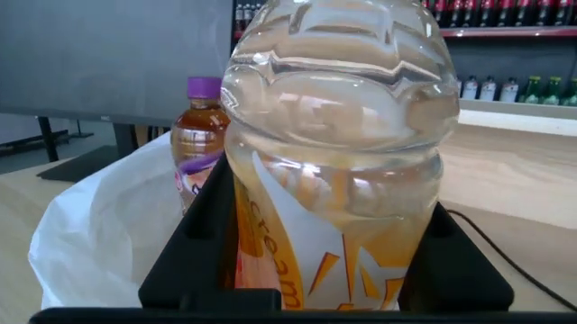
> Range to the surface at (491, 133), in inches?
~18.1 in.
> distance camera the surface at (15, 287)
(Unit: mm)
~323 mm.
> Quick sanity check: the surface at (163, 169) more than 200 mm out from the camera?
Yes.
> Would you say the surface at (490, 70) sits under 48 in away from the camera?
No.
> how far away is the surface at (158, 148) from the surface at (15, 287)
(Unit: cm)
~22.7 cm.
